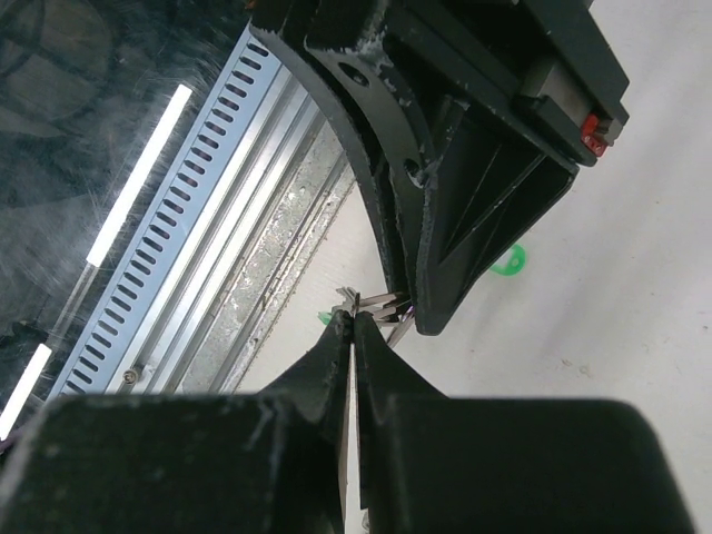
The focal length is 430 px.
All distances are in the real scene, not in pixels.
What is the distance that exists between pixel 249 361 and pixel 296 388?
0.25 metres

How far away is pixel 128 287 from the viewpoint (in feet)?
1.08

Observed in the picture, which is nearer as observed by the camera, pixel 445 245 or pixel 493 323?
pixel 445 245

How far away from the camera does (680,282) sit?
11.24 inches

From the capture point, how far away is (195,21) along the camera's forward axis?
31.9 centimetres

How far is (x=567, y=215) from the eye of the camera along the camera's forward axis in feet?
0.96

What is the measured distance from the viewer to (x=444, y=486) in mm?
31

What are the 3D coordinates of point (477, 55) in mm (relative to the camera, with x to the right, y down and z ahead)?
(26, -47, 93)

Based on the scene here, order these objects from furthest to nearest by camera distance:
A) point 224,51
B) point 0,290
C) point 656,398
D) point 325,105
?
point 0,290 → point 224,51 → point 656,398 → point 325,105

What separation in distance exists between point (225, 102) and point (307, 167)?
0.259 feet

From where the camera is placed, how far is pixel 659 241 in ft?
0.94

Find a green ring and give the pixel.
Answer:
[510,263]

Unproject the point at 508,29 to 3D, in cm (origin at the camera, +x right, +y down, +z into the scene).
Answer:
(3.5, -5.5, 9.8)

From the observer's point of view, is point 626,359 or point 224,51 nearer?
point 626,359

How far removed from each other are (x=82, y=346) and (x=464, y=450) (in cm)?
37.8

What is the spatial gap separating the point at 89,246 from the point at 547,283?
0.34 metres

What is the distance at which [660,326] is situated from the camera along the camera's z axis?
0.943ft

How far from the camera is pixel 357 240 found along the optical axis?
30.8 centimetres
